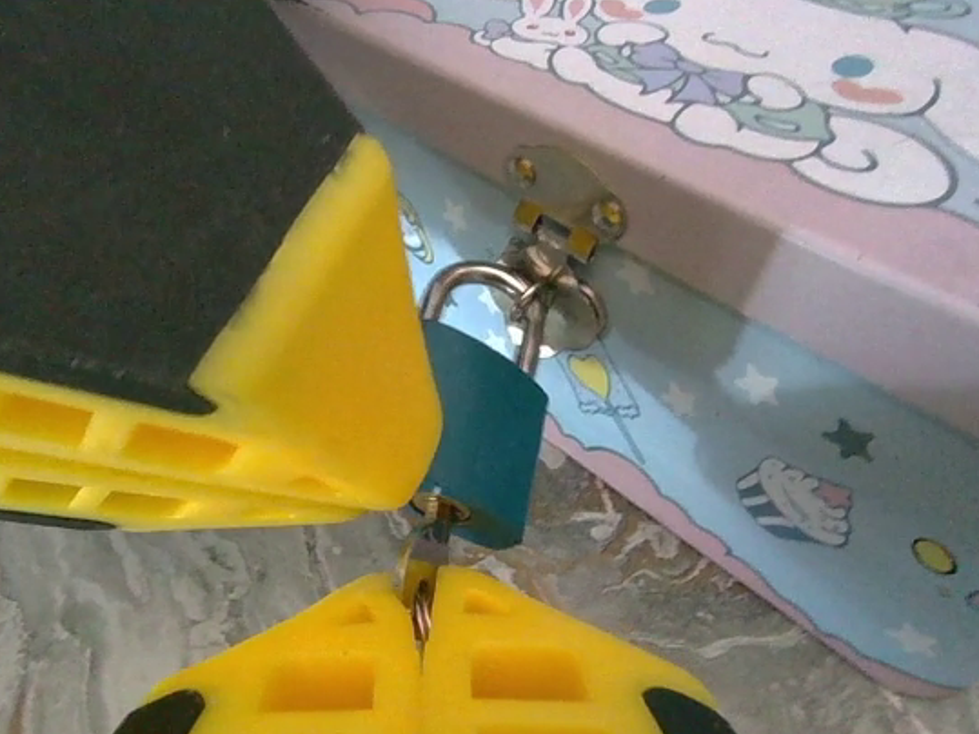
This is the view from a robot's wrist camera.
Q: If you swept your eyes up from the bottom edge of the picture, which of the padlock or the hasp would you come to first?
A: The padlock
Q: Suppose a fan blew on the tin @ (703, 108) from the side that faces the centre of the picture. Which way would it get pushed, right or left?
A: Right
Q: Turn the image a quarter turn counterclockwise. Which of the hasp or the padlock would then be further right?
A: The padlock
